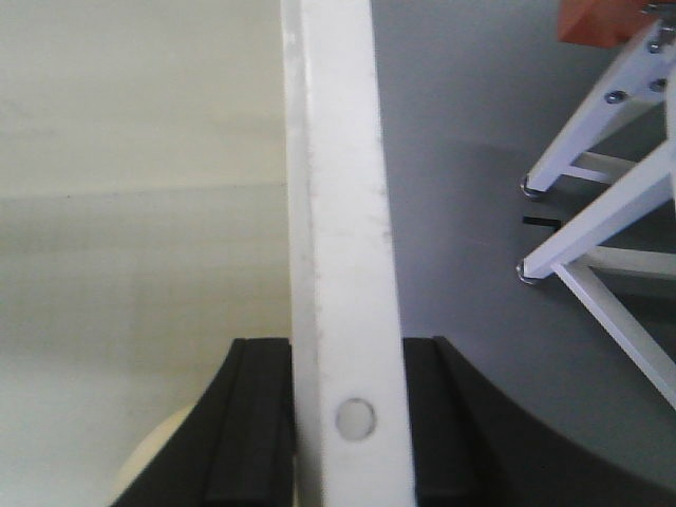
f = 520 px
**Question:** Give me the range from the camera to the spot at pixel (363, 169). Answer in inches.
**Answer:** Its depth is about 3.9 inches.

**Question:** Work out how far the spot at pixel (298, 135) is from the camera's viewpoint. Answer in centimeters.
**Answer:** 10.5 centimeters, roughly.

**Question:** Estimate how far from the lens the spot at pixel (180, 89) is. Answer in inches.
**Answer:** Somewhere near 10.4 inches.

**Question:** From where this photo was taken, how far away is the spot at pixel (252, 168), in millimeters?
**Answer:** That's 330 millimeters.

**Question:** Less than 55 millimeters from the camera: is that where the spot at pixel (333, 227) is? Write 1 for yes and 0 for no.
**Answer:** 0

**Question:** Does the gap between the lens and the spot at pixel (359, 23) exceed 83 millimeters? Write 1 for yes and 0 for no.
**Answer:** 1

